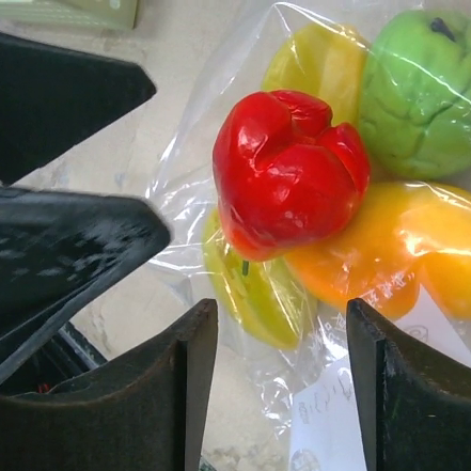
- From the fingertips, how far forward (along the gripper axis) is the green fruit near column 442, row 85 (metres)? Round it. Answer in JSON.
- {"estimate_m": 0.06}
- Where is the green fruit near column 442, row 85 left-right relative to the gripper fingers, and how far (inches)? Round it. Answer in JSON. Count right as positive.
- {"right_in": 2}
